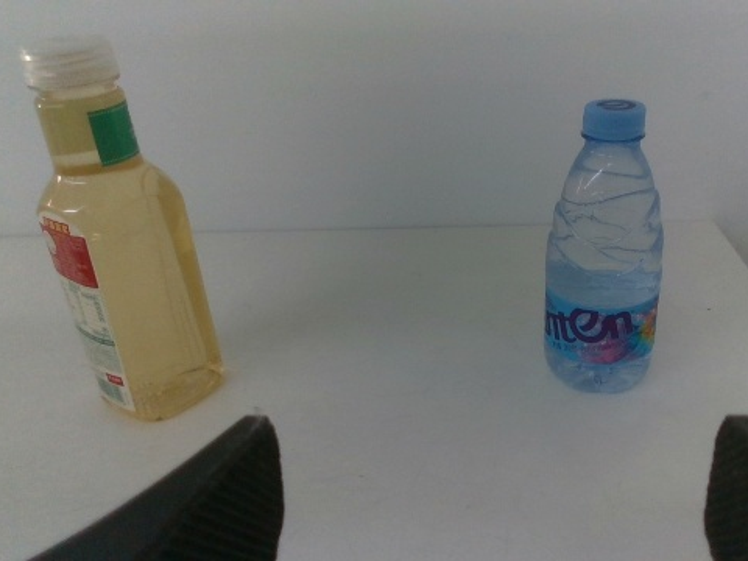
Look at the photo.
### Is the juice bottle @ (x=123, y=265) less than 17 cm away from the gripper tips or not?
nope

